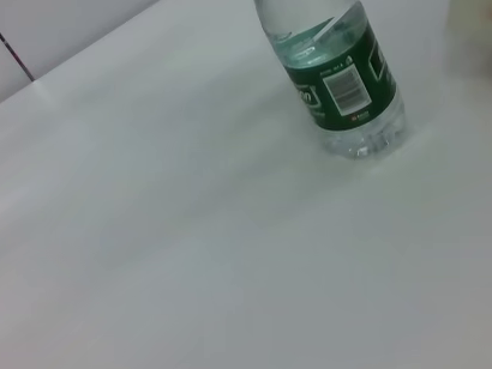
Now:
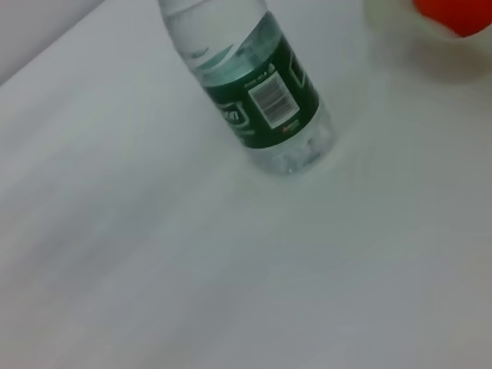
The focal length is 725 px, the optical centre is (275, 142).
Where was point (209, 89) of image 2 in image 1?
[288, 69]
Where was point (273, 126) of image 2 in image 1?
[343, 114]
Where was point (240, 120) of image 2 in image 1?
[313, 102]
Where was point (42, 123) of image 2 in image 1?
[110, 95]
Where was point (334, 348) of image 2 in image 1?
[384, 333]
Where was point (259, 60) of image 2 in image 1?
[339, 50]
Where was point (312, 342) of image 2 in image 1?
[363, 325]
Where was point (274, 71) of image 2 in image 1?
[351, 63]
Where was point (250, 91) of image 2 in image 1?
[324, 79]
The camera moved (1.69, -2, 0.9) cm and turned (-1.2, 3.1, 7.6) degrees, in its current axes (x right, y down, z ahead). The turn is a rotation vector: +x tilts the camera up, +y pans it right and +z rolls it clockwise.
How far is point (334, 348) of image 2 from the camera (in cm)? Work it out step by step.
Same point in image 1: (384, 333)
Lens distortion: small
Without the rotation = (384, 333) rotated by (1.2, -3.1, -7.6) degrees = (367, 302)
Disparity in y = 302 − 348 = -46 px
Pixels from centre = 302 − 142 = 160 px
Depth = (focal length × move down − pixels from centre × move ahead) ÷ disparity = (725 × (-2) − 160 × 0.9) ÷ (-46) = (-1450 − 144) ÷ (-46) = -1594 ÷ (-46) = 34.7 cm
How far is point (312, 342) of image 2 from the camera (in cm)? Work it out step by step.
Same point in image 1: (363, 325)
Lens distortion: small
Without the rotation = (363, 325) rotated by (1.2, -3.1, -7.6) degrees = (345, 297)
Disparity in y = 297 − 342 = -45 px
Pixels from centre = 297 − 142 = 155 px
Depth = (focal length × move down − pixels from centre × move ahead) ÷ disparity = (725 × (-2) − 155 × 0.9) ÷ (-45) = (-1450 − 139.5) ÷ (-45) = -1589.5 ÷ (-45) = 35.3 cm
